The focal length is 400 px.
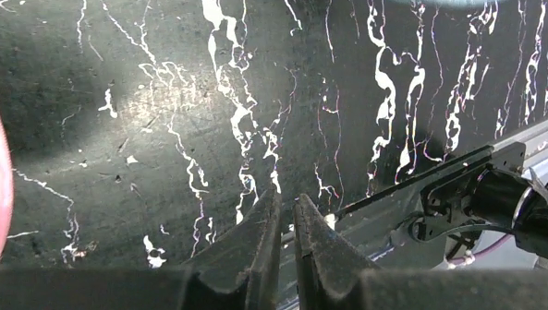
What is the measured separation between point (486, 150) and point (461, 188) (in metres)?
0.066

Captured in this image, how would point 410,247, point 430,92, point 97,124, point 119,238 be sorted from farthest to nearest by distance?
point 410,247 → point 430,92 → point 119,238 → point 97,124

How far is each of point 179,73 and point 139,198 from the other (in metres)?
0.080

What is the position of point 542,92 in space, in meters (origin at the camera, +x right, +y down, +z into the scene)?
(0.352, -0.082, 0.501)

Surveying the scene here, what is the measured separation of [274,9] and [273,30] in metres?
0.013

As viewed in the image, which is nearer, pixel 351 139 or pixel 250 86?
pixel 250 86

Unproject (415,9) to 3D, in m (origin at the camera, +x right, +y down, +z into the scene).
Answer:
(0.119, -0.122, 0.329)

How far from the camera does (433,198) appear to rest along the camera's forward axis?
0.418 metres

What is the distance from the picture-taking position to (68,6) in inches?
7.81

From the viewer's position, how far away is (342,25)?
292 millimetres

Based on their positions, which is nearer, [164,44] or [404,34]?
[164,44]

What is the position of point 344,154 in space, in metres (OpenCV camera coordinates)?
(0.059, 0.000, 0.332)

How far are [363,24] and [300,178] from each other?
0.422ft

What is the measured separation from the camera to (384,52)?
0.324 metres

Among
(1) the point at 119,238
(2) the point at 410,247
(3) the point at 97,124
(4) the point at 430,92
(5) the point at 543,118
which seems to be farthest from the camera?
(5) the point at 543,118

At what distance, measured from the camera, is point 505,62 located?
429mm

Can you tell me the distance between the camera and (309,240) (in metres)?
0.096

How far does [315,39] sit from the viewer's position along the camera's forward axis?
283 millimetres

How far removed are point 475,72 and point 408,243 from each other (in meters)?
0.194

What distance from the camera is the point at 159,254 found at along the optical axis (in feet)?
0.870

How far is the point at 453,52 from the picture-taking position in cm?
37.4

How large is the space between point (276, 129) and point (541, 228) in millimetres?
285

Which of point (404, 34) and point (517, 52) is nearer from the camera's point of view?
point (404, 34)
